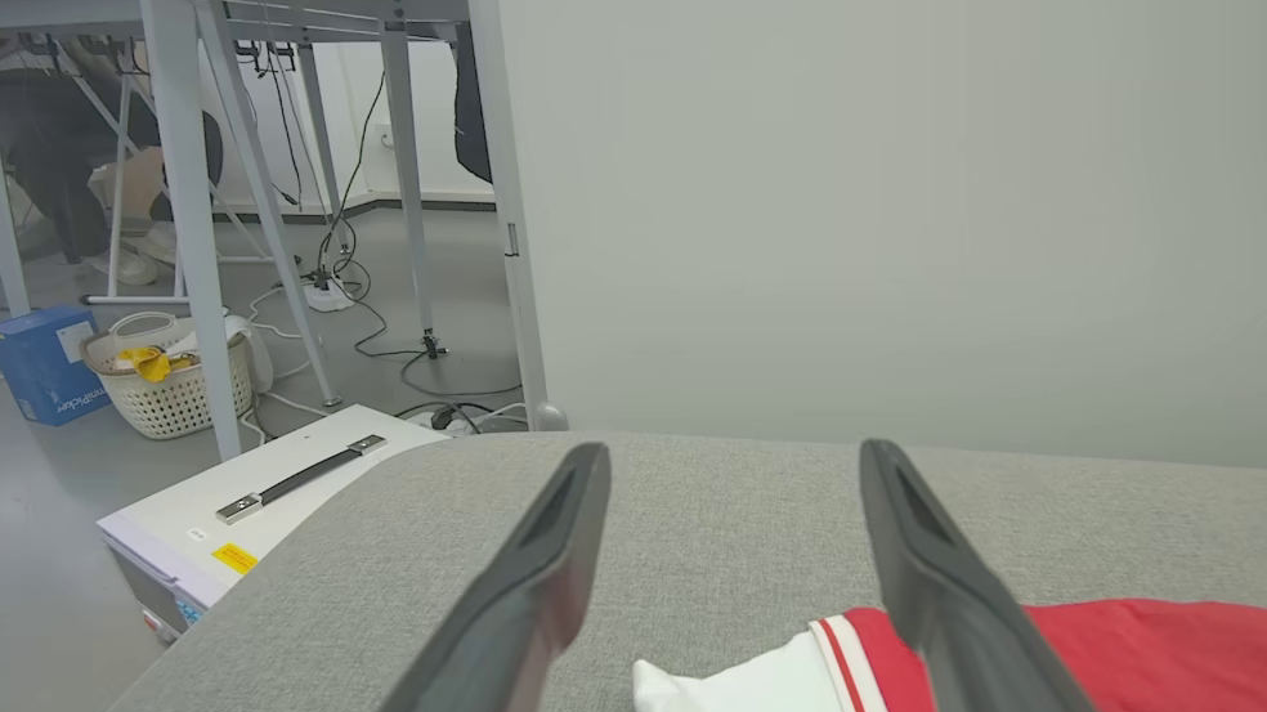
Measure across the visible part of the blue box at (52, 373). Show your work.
Physical span: about 19.8 cm
Edge pixels: (34, 311), (67, 421)
Span in the image = sqrt((67 - 34)^2 + (421 - 311)^2) = 115 px
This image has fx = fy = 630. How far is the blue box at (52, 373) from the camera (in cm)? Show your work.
Distance from the camera = focal length * physical span / span in the image = 630 * 19.8 / 115 = 108.5 cm
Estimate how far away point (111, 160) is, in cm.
159.7
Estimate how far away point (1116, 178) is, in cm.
49.7
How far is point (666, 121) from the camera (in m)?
0.536
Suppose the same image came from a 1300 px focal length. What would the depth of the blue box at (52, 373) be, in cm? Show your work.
Distance from the camera = focal length * physical span / span in the image = 1300 * 19.8 / 115 = 223.8 cm
